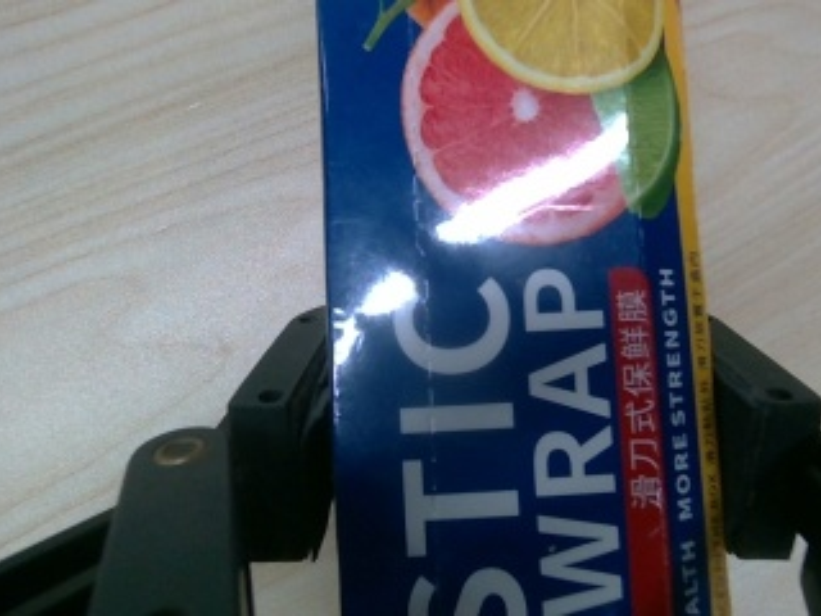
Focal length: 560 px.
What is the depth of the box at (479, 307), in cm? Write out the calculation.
True size: about 4.2 cm
Endpoints: (331, 313), (703, 300)
Size in pixels = sqrt((703 - 331)^2 + (313 - 300)^2) = 372 px
Depth = focal length * true size / size in pixels = 560 * 4.2 / 372 = 6.3 cm
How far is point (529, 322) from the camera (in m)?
0.062
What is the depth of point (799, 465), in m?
0.065
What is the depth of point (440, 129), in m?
0.063
